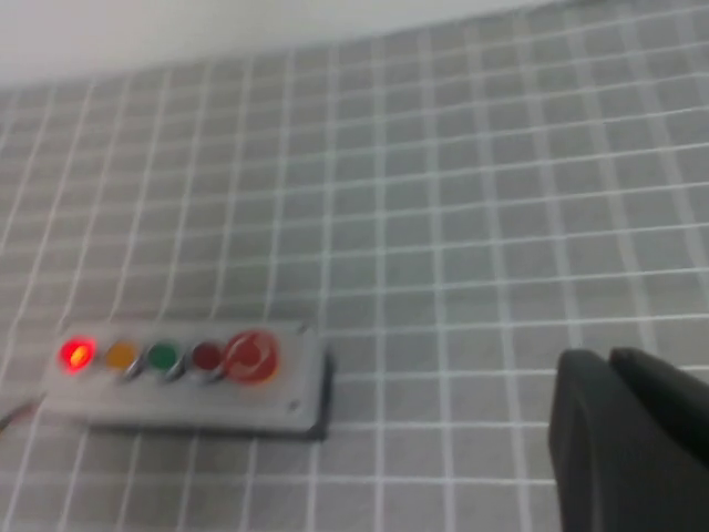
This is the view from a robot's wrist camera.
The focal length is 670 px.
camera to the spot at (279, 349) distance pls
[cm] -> 45.8 centimetres
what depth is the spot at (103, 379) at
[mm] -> 480 millimetres
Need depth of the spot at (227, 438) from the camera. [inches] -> 20.1 inches
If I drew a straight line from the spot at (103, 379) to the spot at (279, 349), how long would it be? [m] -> 0.131 metres
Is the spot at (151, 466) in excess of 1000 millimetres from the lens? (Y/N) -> N
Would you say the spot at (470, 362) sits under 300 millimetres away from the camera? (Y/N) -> N
